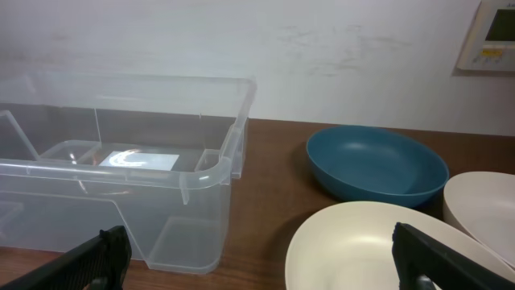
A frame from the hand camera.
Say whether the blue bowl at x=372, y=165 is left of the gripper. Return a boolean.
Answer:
False
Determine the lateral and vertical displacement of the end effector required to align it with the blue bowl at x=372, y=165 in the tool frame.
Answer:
20.3 cm right; 15.2 cm down.
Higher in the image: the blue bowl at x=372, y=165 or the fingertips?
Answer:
The blue bowl at x=372, y=165.
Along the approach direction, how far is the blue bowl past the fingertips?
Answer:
32.8 cm.
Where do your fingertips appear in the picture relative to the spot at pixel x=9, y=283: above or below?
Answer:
Above.
